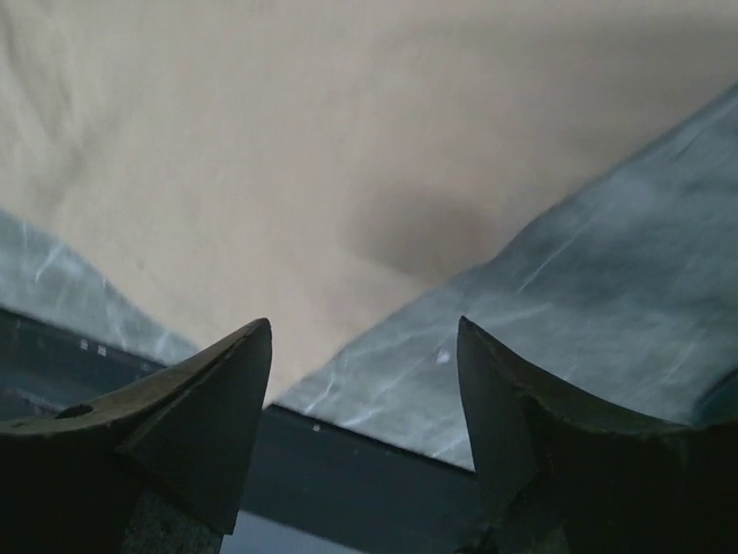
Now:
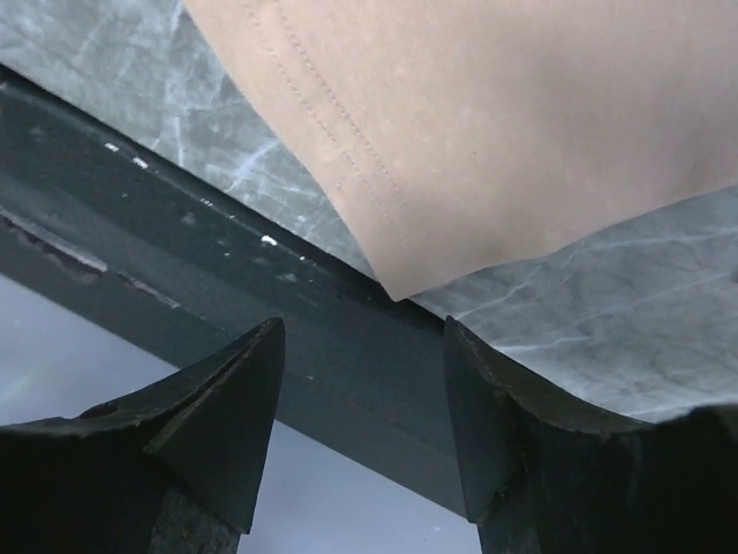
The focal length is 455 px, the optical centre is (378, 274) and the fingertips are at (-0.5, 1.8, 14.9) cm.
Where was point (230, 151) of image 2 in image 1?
[149, 337]
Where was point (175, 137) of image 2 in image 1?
[118, 334]
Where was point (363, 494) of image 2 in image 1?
out of view
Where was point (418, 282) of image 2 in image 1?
[279, 385]
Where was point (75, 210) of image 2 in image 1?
[72, 387]
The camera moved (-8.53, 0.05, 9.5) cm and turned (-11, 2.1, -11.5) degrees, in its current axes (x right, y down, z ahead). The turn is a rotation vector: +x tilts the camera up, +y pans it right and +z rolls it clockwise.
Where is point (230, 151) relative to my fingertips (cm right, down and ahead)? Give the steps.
Same point in image 1: (149, 337)
Lens distortion: small
Without the rotation = (149, 337) rotated by (11, -2.1, 11.5) degrees = (128, 201)
Parallax in x = 128 - 230 = -102 px
Pixels from centre = 128 - 378 = -250 px
Depth = (focal length × move right - pixels from centre × move ahead) / parallax = (455 × (-8.53) - (-250) × 9.5) / (-102) = (-3881.15 - (-2375)) / (-102) = -1506.15 / (-102) = 14.8 cm
Right of the camera = (x - centre x) × depth / focal length = (230 - 378) × 14.8 / 455 = -4.8 cm
Down from the camera = (y - centre y) × depth / focal length = (151 - 274) × 14.8 / 455 = -4.0 cm
Offset = (right, down, depth) - fingertips = (-4.8, -4.0, 14.8) - (-0.5, 1.8, 14.9) = (-4.3, -5.8, -0.1) cm
Between the fingers? no
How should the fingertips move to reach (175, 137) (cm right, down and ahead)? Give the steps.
Same point in image 1: (118, 334)
Lens distortion: small
Without the rotation = (118, 334) rotated by (11, -2.1, 11.5) degrees = (96, 191)
Parallax in x = 96 - 175 = -79 px
Pixels from centre = 96 - 378 = -282 px
Depth = (focal length × move right - pixels from centre × move ahead) / parallax = (455 × (-8.53) - (-282) × 9.5) / (-79) = (-3881.15 - (-2679)) / (-79) = -1202.15 / (-79) = 15.2 cm
Right of the camera = (x - centre x) × depth / focal length = (175 - 378) × 15.2 / 455 = -6.8 cm
Down from the camera = (y - centre y) × depth / focal length = (137 - 274) × 15.2 / 455 = -4.6 cm
Offset = (right, down, depth) - fingertips = (-6.8, -4.6, 15.2) - (-0.5, 1.8, 14.9) = (-6.3, -6.4, 0.3) cm
Between the fingers? no
